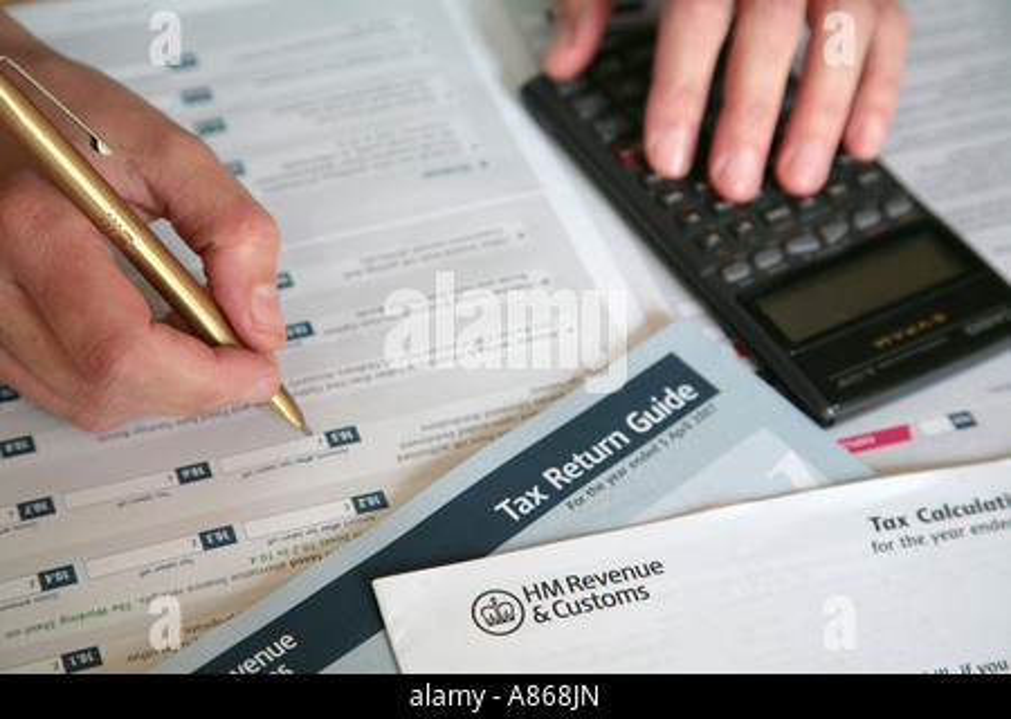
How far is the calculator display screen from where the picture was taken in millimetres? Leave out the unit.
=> 369
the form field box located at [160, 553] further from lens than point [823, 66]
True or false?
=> False.
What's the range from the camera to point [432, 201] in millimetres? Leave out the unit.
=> 397
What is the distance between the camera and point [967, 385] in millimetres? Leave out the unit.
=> 362
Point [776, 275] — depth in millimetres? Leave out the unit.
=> 369
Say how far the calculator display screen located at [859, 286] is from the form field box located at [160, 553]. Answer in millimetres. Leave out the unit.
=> 191
